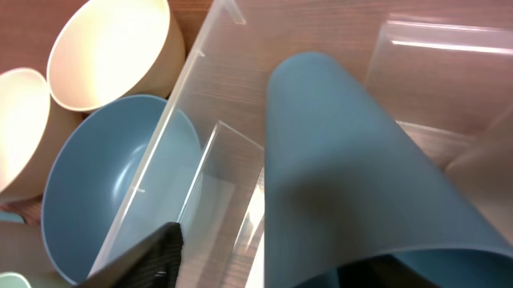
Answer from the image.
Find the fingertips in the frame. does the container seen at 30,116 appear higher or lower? Higher.
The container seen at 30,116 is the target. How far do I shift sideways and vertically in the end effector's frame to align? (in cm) 32.7 centimeters left, 4.9 centimeters down.
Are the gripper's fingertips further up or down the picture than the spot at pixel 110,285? Up.
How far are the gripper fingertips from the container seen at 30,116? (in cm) 43.6 centimeters.
